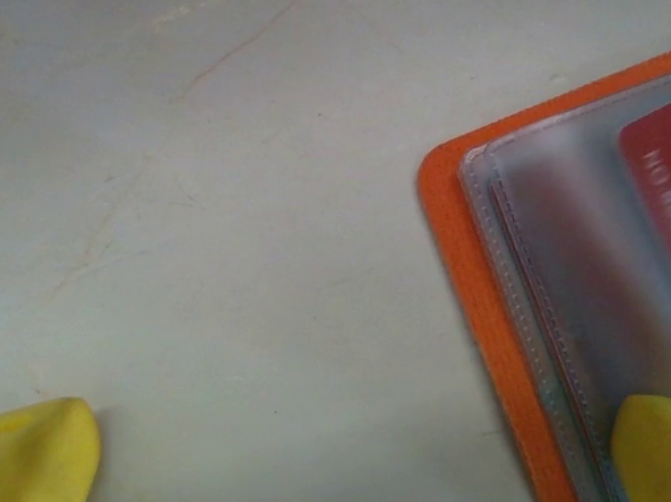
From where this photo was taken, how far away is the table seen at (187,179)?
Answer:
99 millimetres
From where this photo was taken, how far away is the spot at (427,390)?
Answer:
100 millimetres
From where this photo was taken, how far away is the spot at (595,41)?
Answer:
98 millimetres
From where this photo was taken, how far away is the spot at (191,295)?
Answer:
99 millimetres
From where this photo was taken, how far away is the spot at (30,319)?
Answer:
99 millimetres
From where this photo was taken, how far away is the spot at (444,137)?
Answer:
99 millimetres
